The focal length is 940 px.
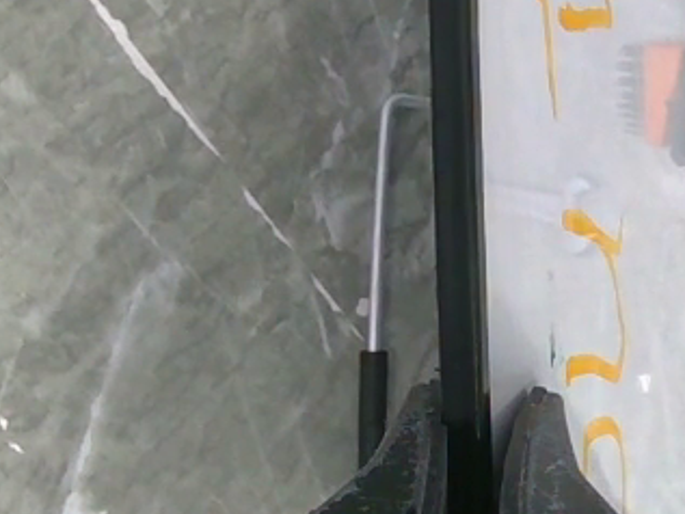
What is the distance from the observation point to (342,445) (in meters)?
0.355

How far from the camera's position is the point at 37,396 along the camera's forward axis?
0.325 metres

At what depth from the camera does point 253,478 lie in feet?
1.132

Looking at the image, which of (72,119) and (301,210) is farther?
(301,210)

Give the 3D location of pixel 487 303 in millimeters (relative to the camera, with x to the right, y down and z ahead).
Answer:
(20, 6, 128)

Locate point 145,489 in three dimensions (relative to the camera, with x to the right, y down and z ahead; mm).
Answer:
(-65, 80, 334)

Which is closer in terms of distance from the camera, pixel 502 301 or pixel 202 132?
pixel 502 301

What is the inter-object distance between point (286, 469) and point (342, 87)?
14.3 centimetres

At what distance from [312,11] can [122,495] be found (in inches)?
7.25

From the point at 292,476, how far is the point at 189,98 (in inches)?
5.49

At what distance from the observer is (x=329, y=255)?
356 millimetres

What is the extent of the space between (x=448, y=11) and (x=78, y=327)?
0.763ft

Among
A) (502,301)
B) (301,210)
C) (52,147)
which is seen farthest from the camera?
(301,210)

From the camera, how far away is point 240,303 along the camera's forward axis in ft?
1.134

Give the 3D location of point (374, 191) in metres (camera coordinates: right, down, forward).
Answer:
(0.014, -0.025, 0.362)

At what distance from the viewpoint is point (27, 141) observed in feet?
1.074

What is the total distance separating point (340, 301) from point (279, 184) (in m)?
0.048

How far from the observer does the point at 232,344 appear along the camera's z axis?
345mm

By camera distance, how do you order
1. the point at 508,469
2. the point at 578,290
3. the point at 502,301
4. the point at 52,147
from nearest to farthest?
1. the point at 508,469
2. the point at 502,301
3. the point at 578,290
4. the point at 52,147

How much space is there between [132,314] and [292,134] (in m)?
0.085

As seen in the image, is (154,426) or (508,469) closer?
(508,469)

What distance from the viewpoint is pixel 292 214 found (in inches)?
13.88

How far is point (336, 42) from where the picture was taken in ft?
1.180
